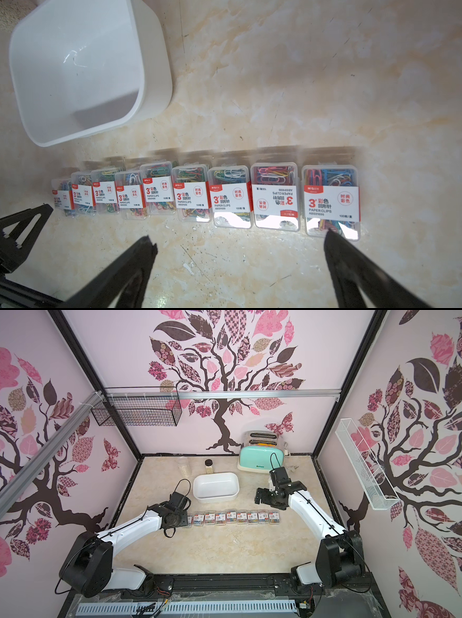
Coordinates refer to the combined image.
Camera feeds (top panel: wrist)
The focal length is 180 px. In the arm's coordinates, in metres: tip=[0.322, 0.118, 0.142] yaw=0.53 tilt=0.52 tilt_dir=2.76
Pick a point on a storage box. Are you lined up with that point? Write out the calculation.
Storage box: at (156, 95)
Spot straight below the gripper: (272, 189)
Offset right in the image ≈ -0.140 m
Offset up in the image ≈ 0.099 m
Image right, in the arm's axes = (cos(yaw), sin(yaw)) = (cos(0.53), sin(0.53)) = (0.863, 0.506)
Image up, in the arm's axes = (-sin(yaw), cos(yaw)) = (-0.506, 0.863)
Move = offset right × image right + offset up × image up = -0.140 × (0.863, 0.506) + 0.099 × (-0.506, 0.863) = (-0.171, 0.015) m
Goal = tip + move = (0.322, 0.118) + (-0.171, 0.015) = (0.151, 0.133) m
Length of the move = √((-0.171)² + 0.015²) = 0.172 m
Lined up (within 0.02 m)? 0.172 ≥ 0.02, so no
